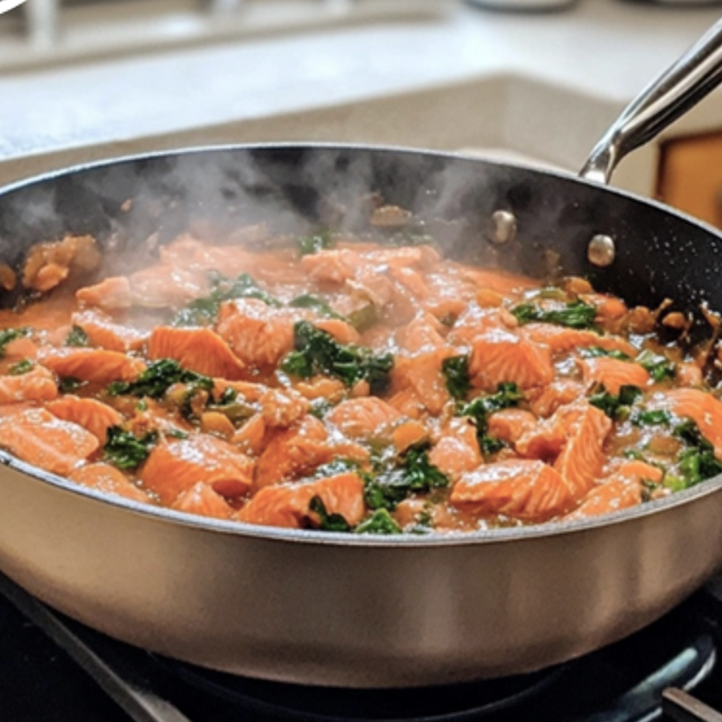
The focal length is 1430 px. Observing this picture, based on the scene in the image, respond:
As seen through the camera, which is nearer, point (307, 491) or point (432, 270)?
point (307, 491)

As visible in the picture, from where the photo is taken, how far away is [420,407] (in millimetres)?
1048

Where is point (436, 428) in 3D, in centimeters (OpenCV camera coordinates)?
(5, 5, 101)

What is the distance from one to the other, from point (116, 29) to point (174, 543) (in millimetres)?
1843

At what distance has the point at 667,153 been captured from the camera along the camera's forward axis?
6.60 feet

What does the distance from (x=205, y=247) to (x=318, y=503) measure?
460 mm

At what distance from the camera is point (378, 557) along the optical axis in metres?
0.67

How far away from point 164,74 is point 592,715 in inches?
59.9

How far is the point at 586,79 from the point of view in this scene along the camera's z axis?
6.70 ft

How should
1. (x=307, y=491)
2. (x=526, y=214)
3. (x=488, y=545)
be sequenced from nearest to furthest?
(x=488, y=545), (x=307, y=491), (x=526, y=214)

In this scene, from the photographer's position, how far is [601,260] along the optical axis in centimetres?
121

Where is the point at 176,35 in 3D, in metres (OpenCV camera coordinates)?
(-0.31, -0.54, 2.34)

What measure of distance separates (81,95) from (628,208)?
1.07 m

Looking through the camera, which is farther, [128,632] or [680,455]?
[680,455]

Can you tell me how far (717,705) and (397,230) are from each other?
0.59 m

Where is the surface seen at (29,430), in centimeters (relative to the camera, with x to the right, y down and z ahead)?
(-22, 5, 93)

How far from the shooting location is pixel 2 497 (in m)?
0.74

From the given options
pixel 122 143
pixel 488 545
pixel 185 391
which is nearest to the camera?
pixel 488 545

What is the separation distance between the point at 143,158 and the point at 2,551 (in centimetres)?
48

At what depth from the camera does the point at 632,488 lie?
0.90 meters

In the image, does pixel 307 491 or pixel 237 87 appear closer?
pixel 307 491

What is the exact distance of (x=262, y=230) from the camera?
4.22 feet

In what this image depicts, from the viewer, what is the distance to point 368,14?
8.24 ft
